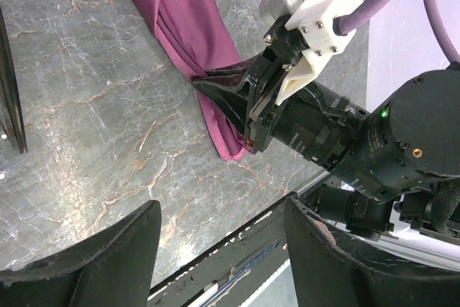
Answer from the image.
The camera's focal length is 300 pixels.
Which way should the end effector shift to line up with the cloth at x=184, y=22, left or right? left
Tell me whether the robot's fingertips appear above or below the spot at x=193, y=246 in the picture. above
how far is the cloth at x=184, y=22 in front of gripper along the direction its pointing 20.8 cm
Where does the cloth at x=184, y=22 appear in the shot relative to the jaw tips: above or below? above
